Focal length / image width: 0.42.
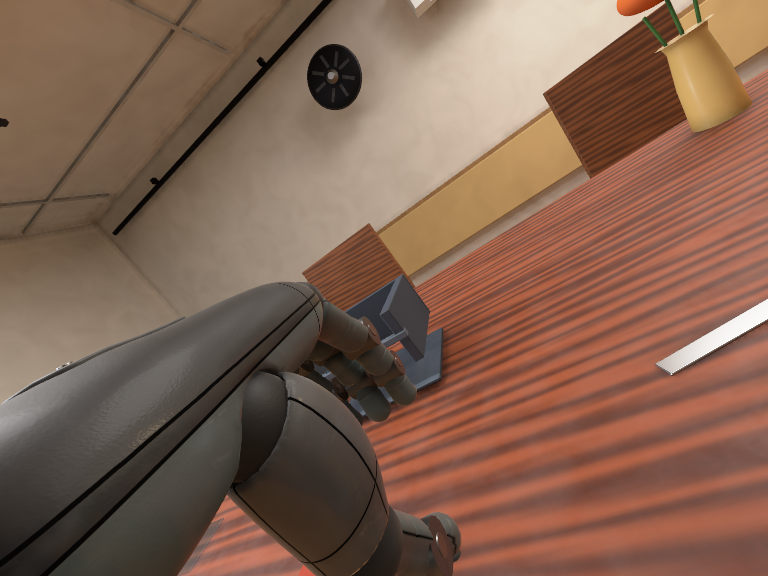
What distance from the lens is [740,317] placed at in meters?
0.318

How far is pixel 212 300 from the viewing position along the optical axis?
479.1 cm

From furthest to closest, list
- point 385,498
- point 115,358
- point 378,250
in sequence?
point 378,250 → point 385,498 → point 115,358

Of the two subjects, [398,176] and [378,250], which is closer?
[378,250]

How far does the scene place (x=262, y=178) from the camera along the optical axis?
4039mm

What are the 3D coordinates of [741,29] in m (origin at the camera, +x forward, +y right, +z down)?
(2.758, 2.917, -2.109)

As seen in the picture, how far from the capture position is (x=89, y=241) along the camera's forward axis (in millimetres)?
4489

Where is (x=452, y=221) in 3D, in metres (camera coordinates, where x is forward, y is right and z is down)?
(3.701, 0.750, -0.728)

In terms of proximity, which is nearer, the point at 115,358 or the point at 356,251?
the point at 115,358

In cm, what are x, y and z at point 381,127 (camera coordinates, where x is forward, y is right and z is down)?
(360.9, -2.7, -171.4)

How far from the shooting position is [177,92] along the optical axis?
137.24 inches

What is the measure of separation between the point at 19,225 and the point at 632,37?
18.071ft

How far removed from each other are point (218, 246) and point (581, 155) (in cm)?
426.2

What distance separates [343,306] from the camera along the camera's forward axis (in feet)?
6.594

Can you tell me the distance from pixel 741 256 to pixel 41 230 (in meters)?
5.821

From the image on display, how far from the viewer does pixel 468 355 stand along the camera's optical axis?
1.886ft

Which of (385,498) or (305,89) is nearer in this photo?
(385,498)

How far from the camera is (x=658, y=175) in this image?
0.704 m

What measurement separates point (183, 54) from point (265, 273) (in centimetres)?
240.6

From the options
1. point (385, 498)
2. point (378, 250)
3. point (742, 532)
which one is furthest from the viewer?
point (378, 250)

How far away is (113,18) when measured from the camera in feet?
7.888

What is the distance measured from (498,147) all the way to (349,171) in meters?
1.605

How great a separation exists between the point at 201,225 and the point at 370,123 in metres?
2.552
